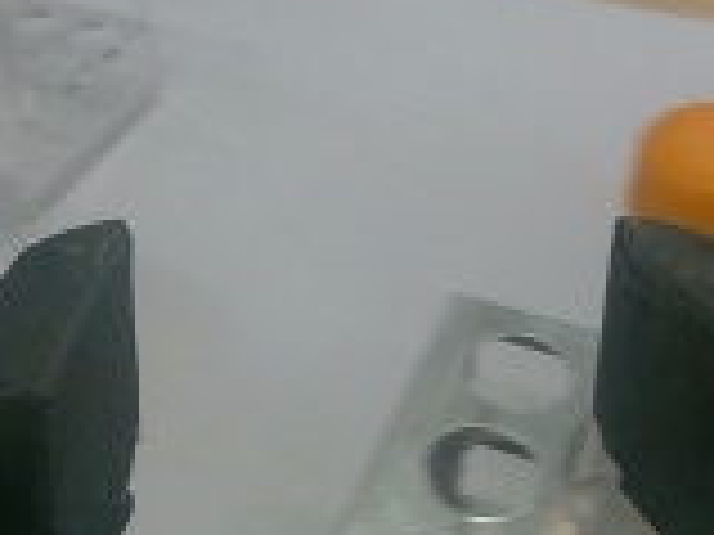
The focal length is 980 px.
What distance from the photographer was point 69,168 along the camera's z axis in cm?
32.8

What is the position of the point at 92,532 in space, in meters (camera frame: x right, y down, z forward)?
(-0.023, 0.023, 0.084)

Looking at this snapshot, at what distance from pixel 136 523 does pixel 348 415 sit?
6.2 cm

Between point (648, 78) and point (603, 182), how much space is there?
73 millimetres

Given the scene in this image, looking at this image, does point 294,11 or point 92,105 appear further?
point 294,11

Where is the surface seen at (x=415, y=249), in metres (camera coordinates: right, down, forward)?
(0.018, -0.005, 0.311)

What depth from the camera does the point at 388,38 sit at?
0.410 m

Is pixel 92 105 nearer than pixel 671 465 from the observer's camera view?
No

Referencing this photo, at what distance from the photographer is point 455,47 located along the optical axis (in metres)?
0.404

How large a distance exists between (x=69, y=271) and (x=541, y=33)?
0.350m

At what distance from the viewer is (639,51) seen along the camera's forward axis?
1.322 ft

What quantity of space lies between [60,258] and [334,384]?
6.95 inches

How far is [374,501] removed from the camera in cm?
15.3

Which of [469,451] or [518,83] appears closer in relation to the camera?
[469,451]

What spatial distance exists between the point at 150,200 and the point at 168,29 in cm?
11.7

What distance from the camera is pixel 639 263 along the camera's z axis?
98 millimetres

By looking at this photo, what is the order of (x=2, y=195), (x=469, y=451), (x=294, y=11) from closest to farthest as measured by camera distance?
(x=469, y=451)
(x=2, y=195)
(x=294, y=11)

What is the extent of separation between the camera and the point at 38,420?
72mm

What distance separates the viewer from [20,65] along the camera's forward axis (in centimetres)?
29.8

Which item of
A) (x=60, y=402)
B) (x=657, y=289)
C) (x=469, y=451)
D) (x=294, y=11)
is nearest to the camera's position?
(x=60, y=402)

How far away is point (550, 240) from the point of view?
1.031 ft

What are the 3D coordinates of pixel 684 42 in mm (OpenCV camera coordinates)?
(132, -91, 407)

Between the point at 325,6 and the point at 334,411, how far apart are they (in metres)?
0.227
